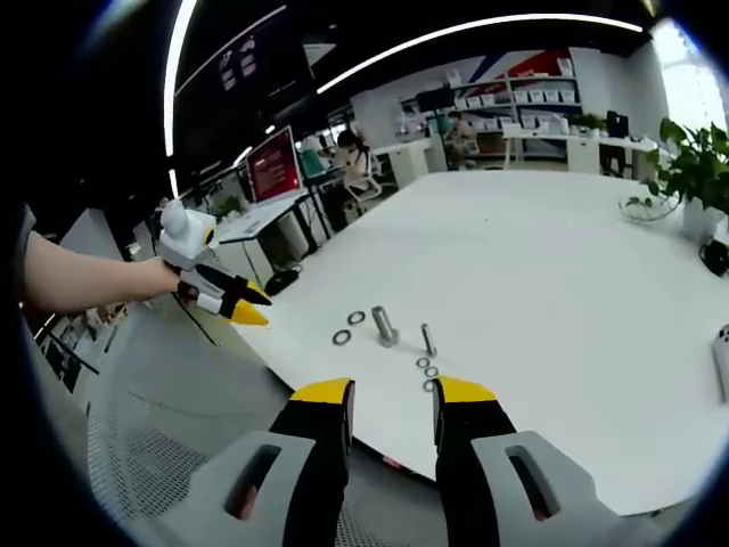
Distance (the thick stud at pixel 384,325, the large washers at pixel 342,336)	0.102 m
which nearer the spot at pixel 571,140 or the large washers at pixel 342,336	the large washers at pixel 342,336
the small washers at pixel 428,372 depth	0.300 m
